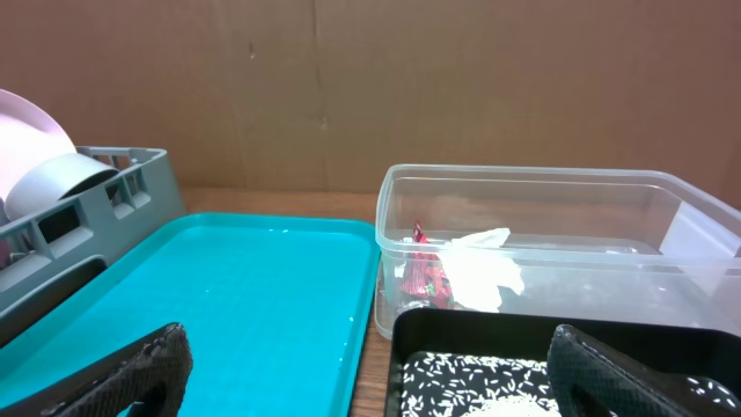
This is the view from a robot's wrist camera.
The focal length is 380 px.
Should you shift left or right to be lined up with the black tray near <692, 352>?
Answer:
From the hand's current position, the black tray near <692, 352> is to the right.
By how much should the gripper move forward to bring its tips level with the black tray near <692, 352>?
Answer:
The gripper's remaining advance to be level with the black tray near <692, 352> is 14.6 cm.
